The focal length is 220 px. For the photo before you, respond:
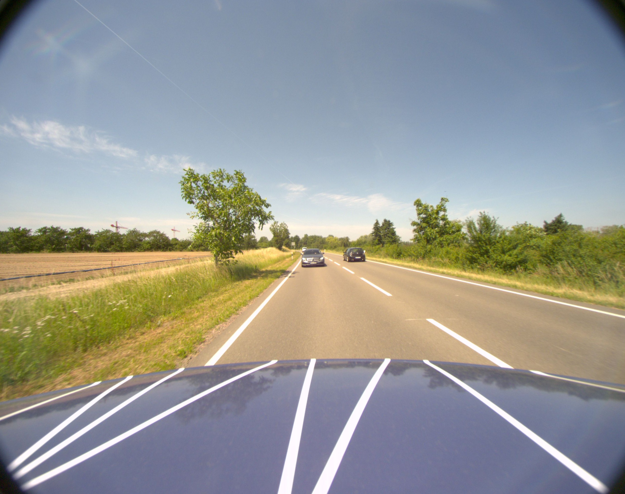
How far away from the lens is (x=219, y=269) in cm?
1179

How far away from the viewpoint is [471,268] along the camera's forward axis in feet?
39.9

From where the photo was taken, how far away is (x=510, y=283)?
931 centimetres

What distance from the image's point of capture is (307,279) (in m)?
11.4

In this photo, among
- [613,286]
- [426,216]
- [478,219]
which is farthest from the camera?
[426,216]

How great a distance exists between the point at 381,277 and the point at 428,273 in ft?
9.01

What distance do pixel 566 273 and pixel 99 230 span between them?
7851 centimetres

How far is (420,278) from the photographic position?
10.5 metres

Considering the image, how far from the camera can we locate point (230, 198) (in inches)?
433

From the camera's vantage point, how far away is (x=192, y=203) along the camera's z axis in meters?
10.1

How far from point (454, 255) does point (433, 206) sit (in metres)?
7.90

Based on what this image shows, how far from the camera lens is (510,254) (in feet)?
34.6

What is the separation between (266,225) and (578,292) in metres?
13.1

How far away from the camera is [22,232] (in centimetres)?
4805

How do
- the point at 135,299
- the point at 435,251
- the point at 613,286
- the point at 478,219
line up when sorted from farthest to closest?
the point at 435,251 → the point at 478,219 → the point at 613,286 → the point at 135,299

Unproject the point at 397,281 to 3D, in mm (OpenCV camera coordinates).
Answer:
(3803, 1456, 10008)

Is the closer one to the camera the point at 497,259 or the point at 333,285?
the point at 333,285

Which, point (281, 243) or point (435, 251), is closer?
point (435, 251)

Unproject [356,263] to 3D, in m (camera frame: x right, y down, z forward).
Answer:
(3.99, 1.30, 20.66)

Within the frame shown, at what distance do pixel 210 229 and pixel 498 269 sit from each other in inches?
578

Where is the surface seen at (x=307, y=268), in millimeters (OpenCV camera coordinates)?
(-496, 1506, 17308)

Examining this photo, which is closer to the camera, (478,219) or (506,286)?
(506,286)

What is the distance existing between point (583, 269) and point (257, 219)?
45.5 feet
